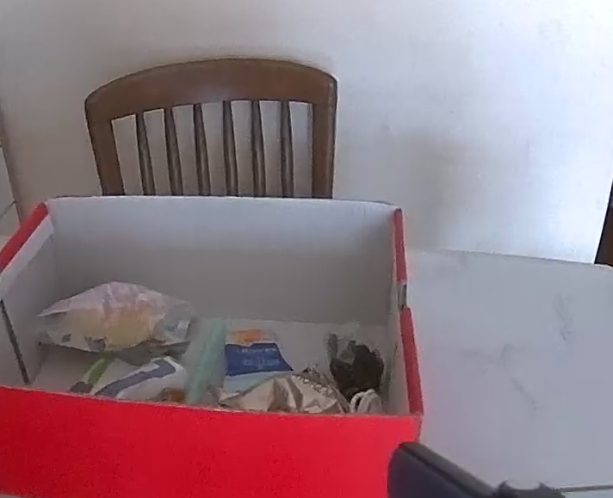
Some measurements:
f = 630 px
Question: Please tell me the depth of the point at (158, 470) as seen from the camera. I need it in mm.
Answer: Roughly 321 millimeters from the viewpoint.

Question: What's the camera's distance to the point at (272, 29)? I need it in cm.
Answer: 112.9 centimeters.

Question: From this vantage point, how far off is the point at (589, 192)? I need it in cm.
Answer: I'd say 128.2 centimeters.

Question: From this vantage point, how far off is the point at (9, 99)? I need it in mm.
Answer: Depth: 1193 millimeters.

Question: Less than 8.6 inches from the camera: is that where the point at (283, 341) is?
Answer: No.

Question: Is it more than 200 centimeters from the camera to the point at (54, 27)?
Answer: No.

